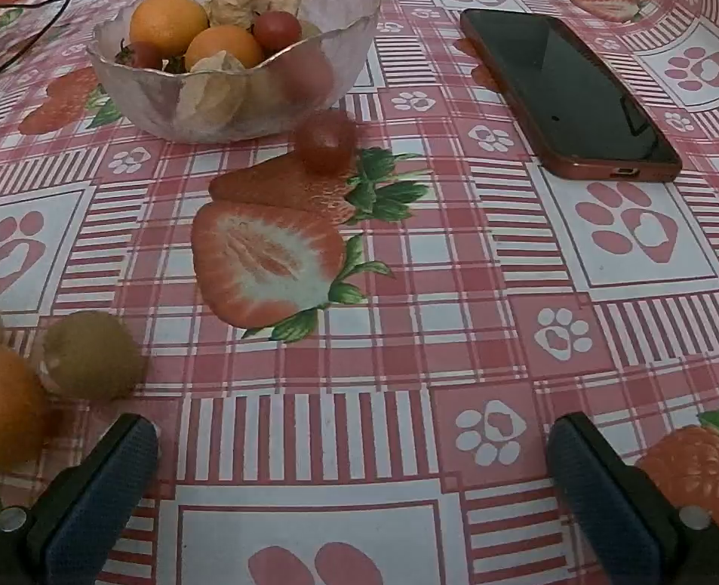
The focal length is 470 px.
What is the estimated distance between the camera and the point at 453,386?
12.1cm

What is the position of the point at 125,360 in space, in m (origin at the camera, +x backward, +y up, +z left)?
(-0.110, -0.018, 0.061)

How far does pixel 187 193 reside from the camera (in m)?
0.164

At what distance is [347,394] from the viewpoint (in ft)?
0.393

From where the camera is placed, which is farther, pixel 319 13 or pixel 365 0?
pixel 319 13

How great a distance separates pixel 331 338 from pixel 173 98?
10.2 cm

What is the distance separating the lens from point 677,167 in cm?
17.0

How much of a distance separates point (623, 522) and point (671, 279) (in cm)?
11.0

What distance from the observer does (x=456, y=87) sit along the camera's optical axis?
0.677ft

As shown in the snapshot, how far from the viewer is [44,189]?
0.169 metres

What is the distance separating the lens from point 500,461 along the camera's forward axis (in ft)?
0.358

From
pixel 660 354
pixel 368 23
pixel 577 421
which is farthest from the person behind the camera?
pixel 368 23

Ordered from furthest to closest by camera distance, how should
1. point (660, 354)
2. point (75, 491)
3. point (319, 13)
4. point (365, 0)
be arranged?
point (319, 13) → point (365, 0) → point (660, 354) → point (75, 491)

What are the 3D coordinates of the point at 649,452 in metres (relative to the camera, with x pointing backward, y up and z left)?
(-0.108, -0.046, -0.083)

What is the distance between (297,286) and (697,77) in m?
0.286

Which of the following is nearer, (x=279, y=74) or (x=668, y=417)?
(x=668, y=417)

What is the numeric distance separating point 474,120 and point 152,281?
0.148 m

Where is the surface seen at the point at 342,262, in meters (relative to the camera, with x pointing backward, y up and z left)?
(-0.145, 0.009, 0.005)

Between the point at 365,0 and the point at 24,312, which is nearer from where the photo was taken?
the point at 24,312

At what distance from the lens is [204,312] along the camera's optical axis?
0.439 ft

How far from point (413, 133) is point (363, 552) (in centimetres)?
15.4

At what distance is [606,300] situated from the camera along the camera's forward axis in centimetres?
13.8

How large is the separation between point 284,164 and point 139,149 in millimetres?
70
